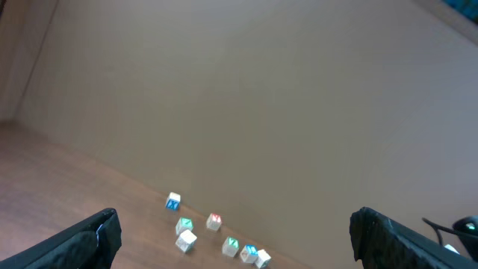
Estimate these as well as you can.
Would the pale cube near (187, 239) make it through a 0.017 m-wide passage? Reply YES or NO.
NO
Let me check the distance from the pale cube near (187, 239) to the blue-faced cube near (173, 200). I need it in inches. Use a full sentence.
The straight-line distance between the pale cube near (187, 239) and the blue-faced cube near (173, 200) is 5.5 in.
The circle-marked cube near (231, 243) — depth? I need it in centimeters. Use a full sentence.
The z-distance from the camera to the circle-marked cube near (231, 243) is 59.4 cm.
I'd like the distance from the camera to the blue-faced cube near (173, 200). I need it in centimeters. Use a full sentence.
The blue-faced cube near (173, 200) appears at a camera distance of 64.1 cm.
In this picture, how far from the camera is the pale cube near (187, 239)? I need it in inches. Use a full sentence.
The z-distance from the camera to the pale cube near (187, 239) is 20.8 in.
